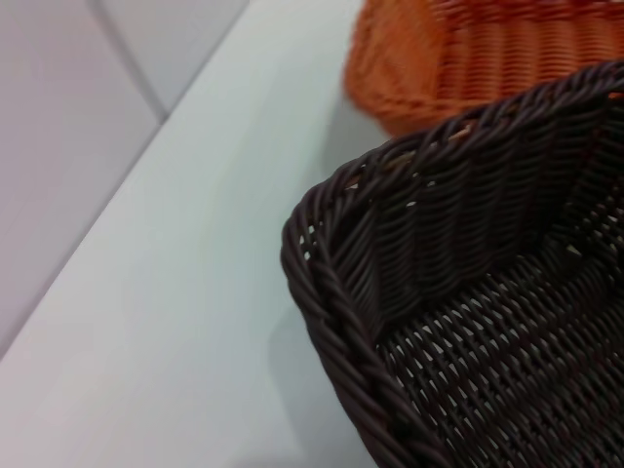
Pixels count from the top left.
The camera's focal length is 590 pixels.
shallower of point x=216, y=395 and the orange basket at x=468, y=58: Point x=216, y=395.
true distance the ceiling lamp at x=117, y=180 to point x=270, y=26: Ceiling lamp not visible.
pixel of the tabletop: x=195, y=292
